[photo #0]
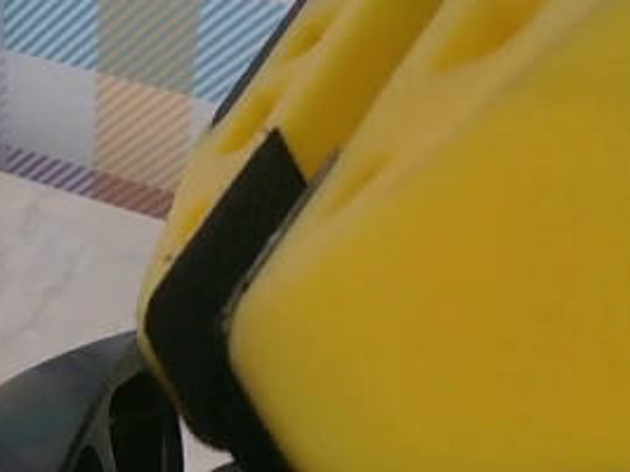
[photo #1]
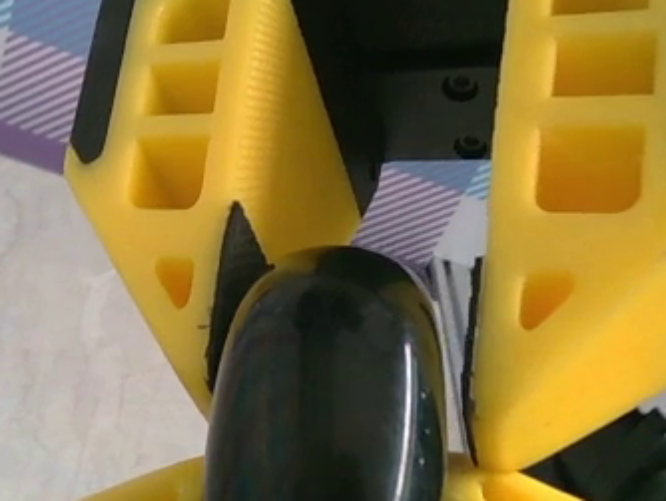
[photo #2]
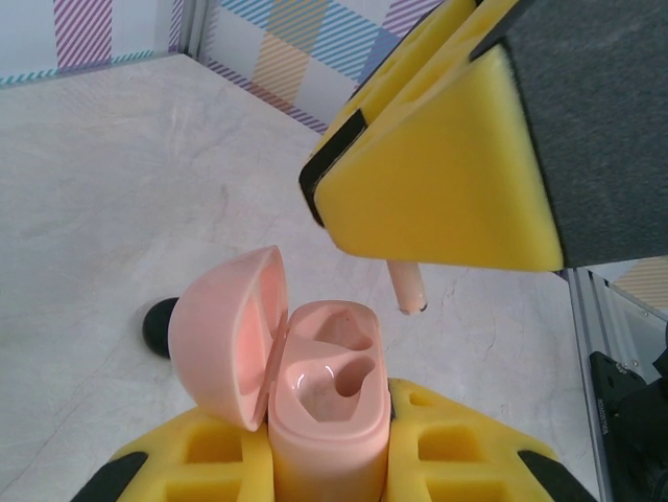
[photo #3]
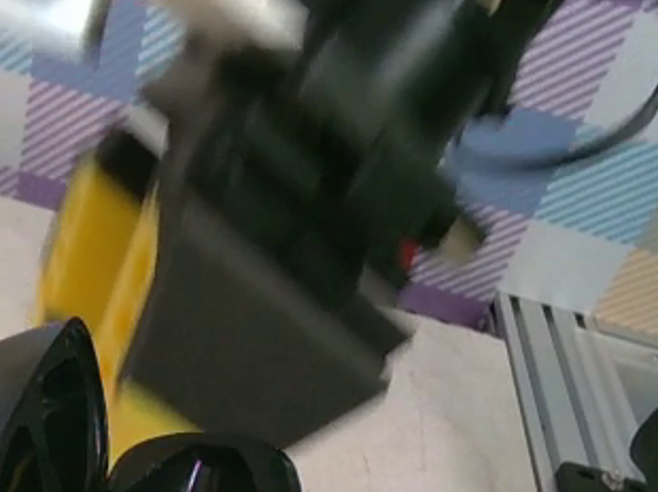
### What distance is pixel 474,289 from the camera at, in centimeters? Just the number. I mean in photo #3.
77.2

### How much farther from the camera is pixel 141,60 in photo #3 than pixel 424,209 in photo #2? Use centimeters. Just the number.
61.4

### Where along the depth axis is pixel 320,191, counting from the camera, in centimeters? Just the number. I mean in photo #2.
7.5

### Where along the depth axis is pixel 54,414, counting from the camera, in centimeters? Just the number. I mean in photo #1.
46.6

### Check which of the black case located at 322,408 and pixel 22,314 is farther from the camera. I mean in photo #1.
pixel 22,314

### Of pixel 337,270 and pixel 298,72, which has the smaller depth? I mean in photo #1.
pixel 337,270

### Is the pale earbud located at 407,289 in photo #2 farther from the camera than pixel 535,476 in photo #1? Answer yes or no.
No.

